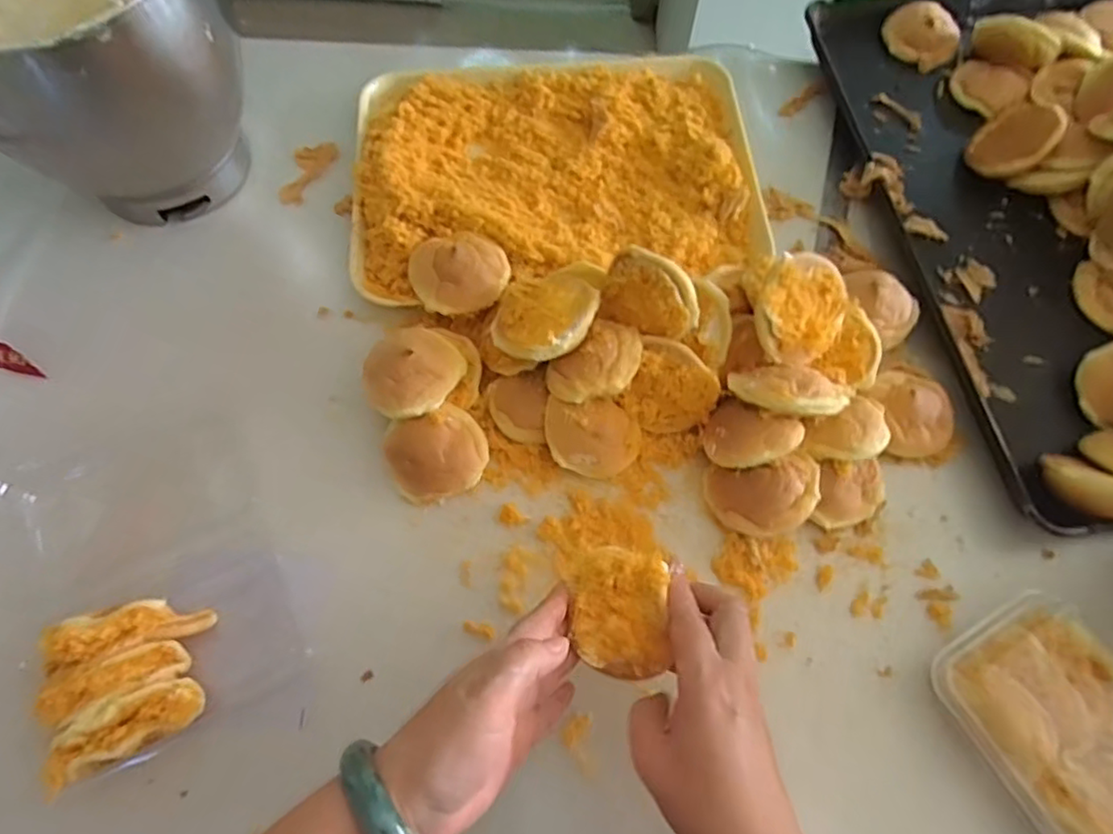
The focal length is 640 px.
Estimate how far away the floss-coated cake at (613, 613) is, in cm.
38.9
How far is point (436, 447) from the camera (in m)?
0.48
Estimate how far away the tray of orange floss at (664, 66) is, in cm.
61.6
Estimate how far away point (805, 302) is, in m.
0.48
